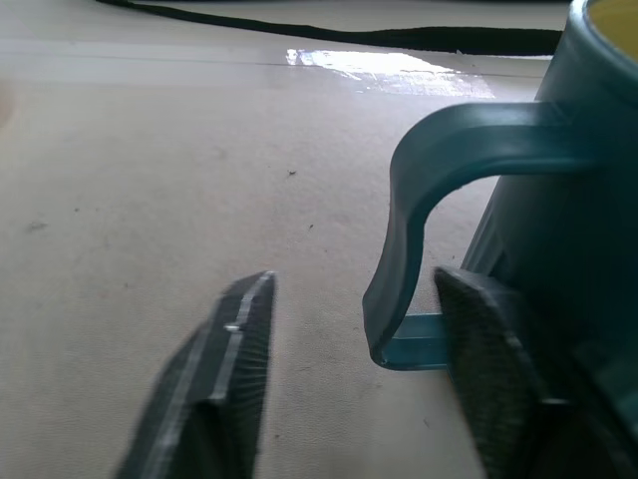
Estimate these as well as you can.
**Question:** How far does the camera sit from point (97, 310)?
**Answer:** About 4.9 inches.

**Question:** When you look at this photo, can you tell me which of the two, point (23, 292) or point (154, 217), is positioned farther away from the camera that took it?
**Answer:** Point (154, 217).

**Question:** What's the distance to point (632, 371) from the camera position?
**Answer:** About 2.6 inches.

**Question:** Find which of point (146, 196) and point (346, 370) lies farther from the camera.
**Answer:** Point (146, 196).

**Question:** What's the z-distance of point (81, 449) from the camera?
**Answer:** About 3.8 inches.

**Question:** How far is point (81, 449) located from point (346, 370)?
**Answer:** About 2.8 inches.

